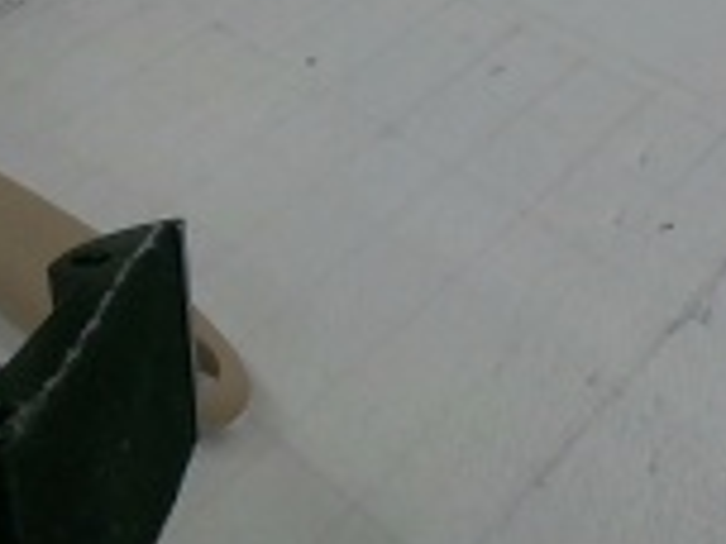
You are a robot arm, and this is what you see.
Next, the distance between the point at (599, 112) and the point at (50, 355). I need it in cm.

Approximately 17.9 centimetres.

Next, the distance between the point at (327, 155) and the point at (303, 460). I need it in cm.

Approximately 7.6 centimetres.

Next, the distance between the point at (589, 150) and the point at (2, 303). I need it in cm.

Approximately 12.6 centimetres.

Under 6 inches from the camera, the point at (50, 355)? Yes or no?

Yes.

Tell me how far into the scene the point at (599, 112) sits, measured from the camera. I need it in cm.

Approximately 23.4 centimetres.

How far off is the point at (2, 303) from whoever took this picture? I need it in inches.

Approximately 8.0 inches.

